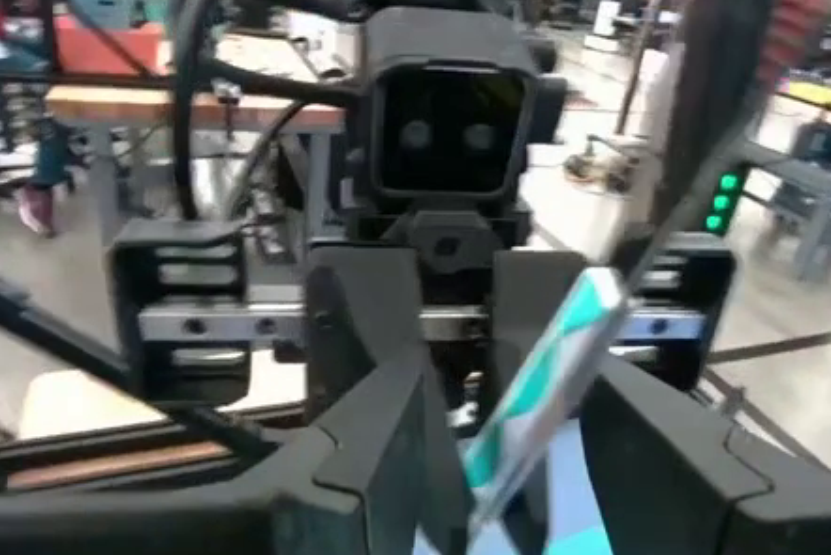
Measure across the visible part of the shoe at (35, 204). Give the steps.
Real size ~ 19.6 cm
Opposite edges: (35, 186), (37, 233)
Size in the image = sqrt((37 - 35)**2 + (233 - 186)**2) = 47 px
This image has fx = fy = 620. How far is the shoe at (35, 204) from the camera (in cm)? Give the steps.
Depth = focal length * real size / size in the image = 620 * 19.6 / 47 = 258.6 cm
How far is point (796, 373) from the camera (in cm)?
249.9
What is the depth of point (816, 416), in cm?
224.7
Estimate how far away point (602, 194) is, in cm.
420.9
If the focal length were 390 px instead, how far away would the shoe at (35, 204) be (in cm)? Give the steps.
Depth = focal length * real size / size in the image = 390 * 19.6 / 47 = 162.6 cm
